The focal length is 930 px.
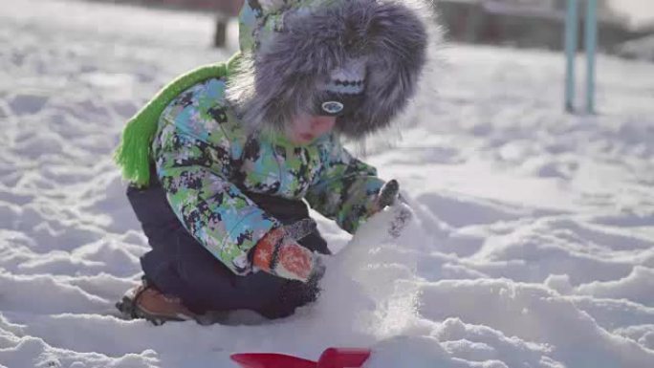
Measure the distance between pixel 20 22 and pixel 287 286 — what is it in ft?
28.5

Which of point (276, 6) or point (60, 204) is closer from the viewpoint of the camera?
point (276, 6)

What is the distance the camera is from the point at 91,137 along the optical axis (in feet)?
14.1

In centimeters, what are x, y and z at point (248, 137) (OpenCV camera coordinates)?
(-18, -11, 216)

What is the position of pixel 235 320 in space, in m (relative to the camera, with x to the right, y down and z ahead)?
(-0.22, 0.33, 2.27)

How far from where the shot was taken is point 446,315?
232cm

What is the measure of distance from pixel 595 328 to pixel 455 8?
62.5ft

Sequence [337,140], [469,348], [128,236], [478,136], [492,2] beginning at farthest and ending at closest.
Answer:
1. [492,2]
2. [478,136]
3. [128,236]
4. [337,140]
5. [469,348]

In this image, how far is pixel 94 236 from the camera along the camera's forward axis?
2930 mm

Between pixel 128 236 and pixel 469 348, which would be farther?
pixel 128 236

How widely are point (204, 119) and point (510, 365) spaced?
863mm

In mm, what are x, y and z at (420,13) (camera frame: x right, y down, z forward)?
(215, -393, 2156)

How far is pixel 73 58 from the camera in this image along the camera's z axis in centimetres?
706

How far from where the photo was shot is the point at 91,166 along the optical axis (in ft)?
12.7

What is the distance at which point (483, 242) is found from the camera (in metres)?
3.07

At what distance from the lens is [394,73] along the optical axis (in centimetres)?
213

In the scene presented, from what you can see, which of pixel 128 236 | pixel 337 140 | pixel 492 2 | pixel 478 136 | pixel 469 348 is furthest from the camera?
pixel 492 2

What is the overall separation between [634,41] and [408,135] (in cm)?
1422

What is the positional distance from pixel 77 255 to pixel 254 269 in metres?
0.91

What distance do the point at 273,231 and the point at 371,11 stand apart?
52cm

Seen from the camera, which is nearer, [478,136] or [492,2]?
[478,136]

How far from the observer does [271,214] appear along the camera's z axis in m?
2.28

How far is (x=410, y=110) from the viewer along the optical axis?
229cm
